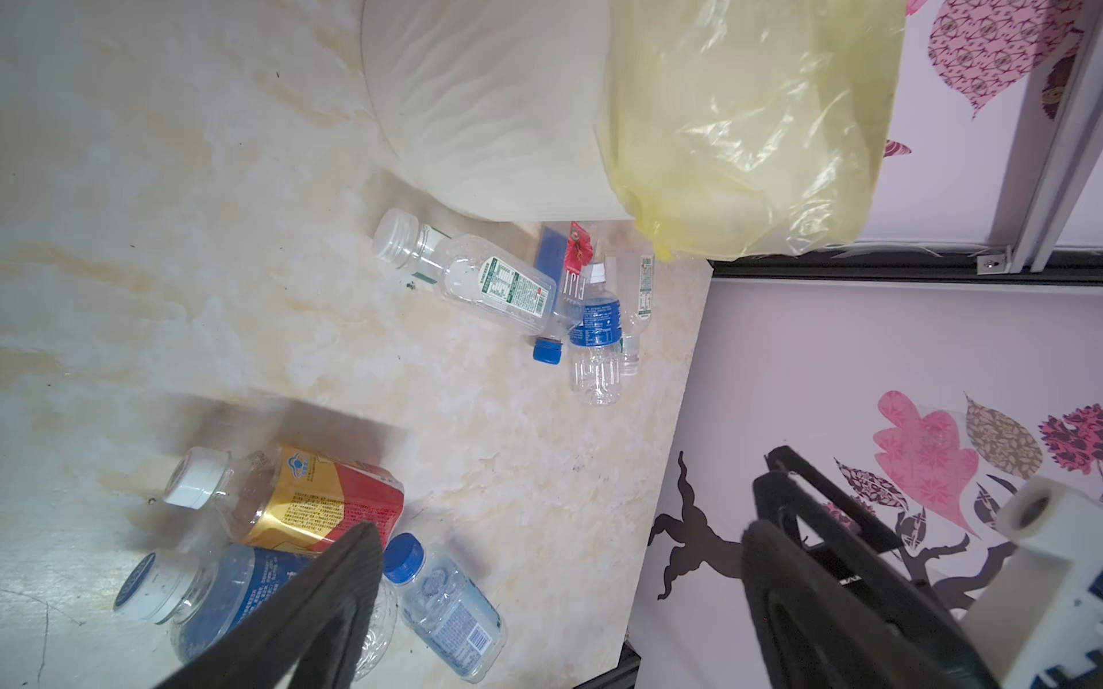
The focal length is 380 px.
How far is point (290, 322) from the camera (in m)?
0.278
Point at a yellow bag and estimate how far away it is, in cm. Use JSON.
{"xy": [744, 118], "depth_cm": 12.6}
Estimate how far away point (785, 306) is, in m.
0.739
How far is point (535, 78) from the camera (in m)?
0.181
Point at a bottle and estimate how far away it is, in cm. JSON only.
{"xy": [469, 268], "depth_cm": 32.0}
